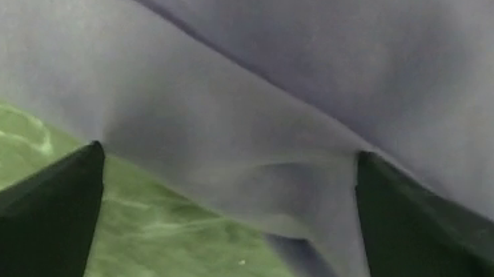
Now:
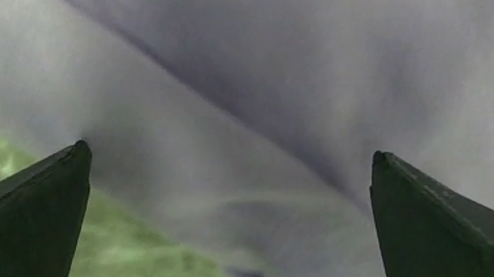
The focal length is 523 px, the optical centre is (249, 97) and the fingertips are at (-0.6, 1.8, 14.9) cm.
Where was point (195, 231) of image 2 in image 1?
[231, 197]
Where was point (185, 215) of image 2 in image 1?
[219, 180]
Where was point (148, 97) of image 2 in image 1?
[172, 62]
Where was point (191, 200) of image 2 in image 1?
[223, 165]
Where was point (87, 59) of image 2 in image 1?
[106, 28]
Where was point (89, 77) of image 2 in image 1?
[110, 46]
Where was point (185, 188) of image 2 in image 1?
[217, 153]
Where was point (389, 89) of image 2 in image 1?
[423, 39]
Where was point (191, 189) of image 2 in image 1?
[222, 154]
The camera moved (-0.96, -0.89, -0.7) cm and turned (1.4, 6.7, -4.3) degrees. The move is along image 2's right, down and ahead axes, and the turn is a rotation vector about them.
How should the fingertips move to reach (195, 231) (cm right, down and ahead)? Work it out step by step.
In image 1: (231, 197)
Lens distortion: small
Corrected for the turn = (231, 197) rotated by (-1.4, -6.7, 4.3) degrees = (161, 208)
Parallax in x = 161 - 195 = -34 px
Pixels from centre = 161 - 249 = -88 px
Depth = (focal length * move right - pixels from centre * move ahead) / parallax = (523 * (-0.96) - (-88) * (-0.7)) / (-34) = (-502.08 - 61.6) / (-34) = -563.68 / (-34) = 16.6 cm
Right of the camera = (x - centre x) * depth / focal length = (195 - 249) * 16.6 / 523 = -1.7 cm
Down from the camera = (y - centre y) * depth / focal length = (231 - 97) * 16.6 / 523 = 4.3 cm
Offset = (right, down, depth) - fingertips = (-1.7, 4.3, 16.6) - (-0.6, 1.8, 14.9) = (-1.1, 2.5, 1.7) cm
If I closed now, would that point be between the fingertips? no
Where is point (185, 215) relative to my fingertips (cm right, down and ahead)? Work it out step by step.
In image 1: (219, 180)
Lens distortion: small
Corrected for the turn = (219, 180) rotated by (-1.4, -6.7, 4.3) degrees = (150, 190)
Parallax in x = 150 - 185 = -35 px
Pixels from centre = 150 - 249 = -99 px
Depth = (focal length * move right - pixels from centre * move ahead) / parallax = (523 * (-0.96) - (-99) * (-0.7)) / (-35) = (-502.08 - 69.3) / (-35) = -571.38 / (-35) = 16.3 cm
Right of the camera = (x - centre x) * depth / focal length = (185 - 249) * 16.3 / 523 = -2.0 cm
Down from the camera = (y - centre y) * depth / focal length = (215 - 97) * 16.3 / 523 = 3.7 cm
Offset = (right, down, depth) - fingertips = (-2.0, 3.7, 16.3) - (-0.6, 1.8, 14.9) = (-1.4, 1.9, 1.4) cm
If I closed now, would that point be between the fingertips? no
